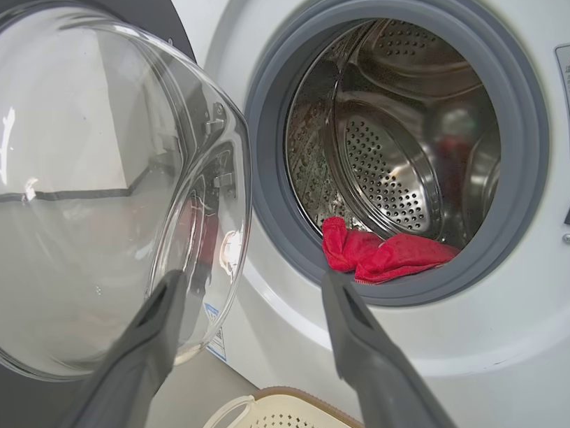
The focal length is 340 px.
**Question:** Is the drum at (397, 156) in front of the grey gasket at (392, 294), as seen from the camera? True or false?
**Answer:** false

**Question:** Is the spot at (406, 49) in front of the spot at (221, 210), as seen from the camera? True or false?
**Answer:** false

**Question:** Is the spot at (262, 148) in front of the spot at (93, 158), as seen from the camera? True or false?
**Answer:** false

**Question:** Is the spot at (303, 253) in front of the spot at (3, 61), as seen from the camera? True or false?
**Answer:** false

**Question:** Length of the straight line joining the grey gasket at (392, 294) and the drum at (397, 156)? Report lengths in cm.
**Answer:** 41.2 centimeters

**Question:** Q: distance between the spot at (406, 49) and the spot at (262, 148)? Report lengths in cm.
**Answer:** 36.5 centimeters

